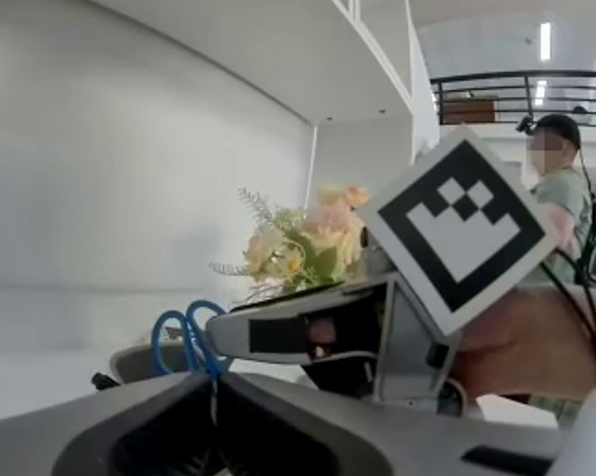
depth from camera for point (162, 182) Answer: 0.398 m.
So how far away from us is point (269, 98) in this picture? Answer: 0.580 m.
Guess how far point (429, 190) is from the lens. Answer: 0.117 m.
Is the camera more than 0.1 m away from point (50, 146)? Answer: Yes.
